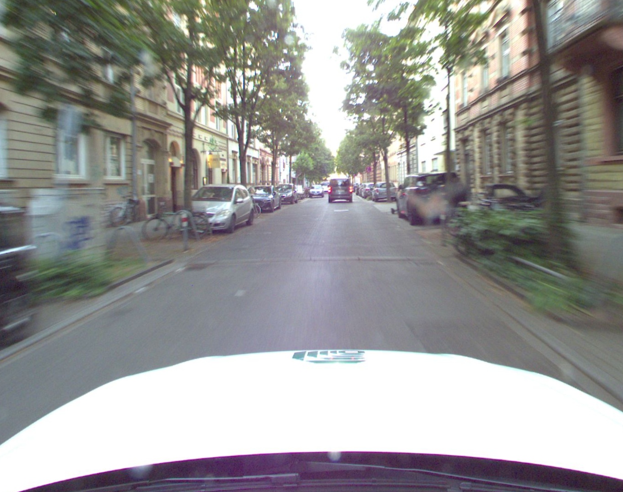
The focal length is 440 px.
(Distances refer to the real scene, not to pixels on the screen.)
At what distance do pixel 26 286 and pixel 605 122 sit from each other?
40.8 ft

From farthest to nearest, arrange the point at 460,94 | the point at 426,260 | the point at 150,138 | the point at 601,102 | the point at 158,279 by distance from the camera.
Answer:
the point at 460,94
the point at 150,138
the point at 601,102
the point at 426,260
the point at 158,279

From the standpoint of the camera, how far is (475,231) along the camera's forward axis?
783 cm

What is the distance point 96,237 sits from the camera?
946cm

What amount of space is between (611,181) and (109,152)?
16.3 metres

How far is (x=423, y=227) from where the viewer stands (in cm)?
1468

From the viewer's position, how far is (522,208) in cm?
952

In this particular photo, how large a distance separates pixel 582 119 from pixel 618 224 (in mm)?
3182

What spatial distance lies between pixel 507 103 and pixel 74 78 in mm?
14895

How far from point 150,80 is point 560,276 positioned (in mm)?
10336

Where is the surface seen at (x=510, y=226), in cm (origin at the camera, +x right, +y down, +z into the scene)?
(328, -33, 723)

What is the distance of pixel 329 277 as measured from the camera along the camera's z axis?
7.62m

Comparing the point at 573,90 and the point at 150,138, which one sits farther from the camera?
the point at 150,138

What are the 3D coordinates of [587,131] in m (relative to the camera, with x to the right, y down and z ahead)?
(7.46, -3.06, 11.45)

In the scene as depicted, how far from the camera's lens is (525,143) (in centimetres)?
1511

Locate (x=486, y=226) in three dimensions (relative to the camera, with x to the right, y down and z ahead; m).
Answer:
(2.98, -0.35, 7.46)

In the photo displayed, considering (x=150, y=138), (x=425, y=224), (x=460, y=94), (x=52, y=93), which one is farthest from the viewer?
(x=460, y=94)

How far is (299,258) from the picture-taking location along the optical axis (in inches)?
380

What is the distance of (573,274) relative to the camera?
6.44 m

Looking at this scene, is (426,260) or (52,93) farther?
(426,260)

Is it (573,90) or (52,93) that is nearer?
(52,93)

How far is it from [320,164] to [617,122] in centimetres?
5581

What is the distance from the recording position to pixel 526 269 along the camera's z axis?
640cm
